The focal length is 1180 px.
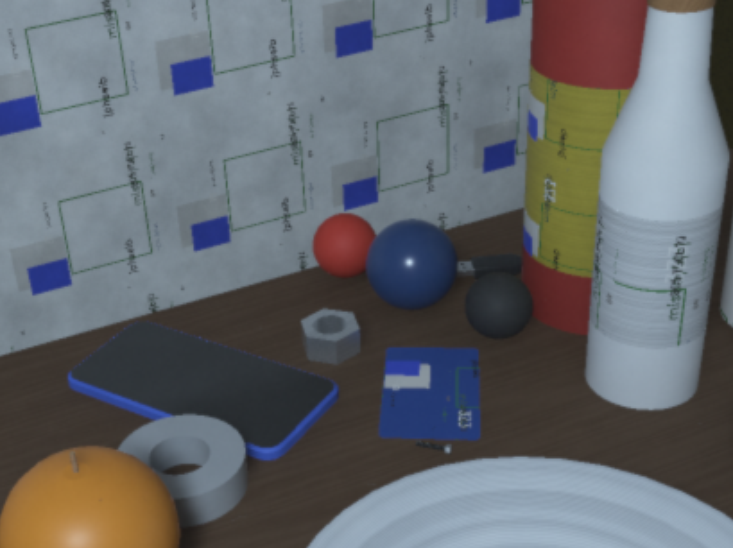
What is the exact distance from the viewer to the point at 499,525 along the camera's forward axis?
563 mm

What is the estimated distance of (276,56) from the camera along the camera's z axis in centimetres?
101.6

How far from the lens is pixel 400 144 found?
1117mm

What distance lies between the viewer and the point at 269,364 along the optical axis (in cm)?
68.6

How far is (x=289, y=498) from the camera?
59.6 centimetres

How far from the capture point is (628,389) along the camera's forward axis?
650 millimetres

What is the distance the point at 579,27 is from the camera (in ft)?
2.059

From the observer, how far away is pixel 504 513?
0.567 m

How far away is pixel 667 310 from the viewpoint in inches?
24.44
